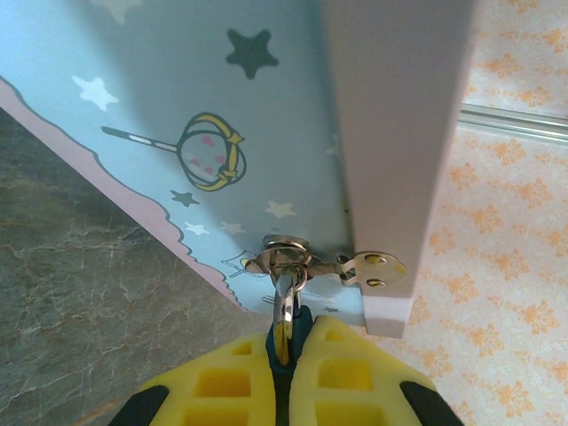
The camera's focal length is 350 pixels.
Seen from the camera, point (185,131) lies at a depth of 0.062 meters.
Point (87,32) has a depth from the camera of 0.049 meters.
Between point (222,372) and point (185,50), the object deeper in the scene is point (222,372).
